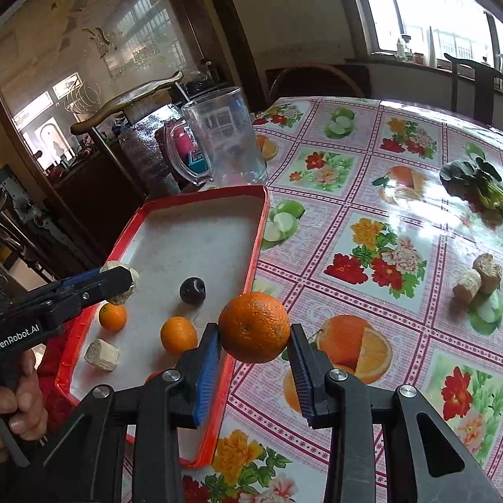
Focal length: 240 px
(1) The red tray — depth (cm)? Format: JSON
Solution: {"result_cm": 23}
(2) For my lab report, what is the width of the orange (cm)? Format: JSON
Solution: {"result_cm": 3}
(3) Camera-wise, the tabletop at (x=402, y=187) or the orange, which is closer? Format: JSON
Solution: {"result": "orange"}
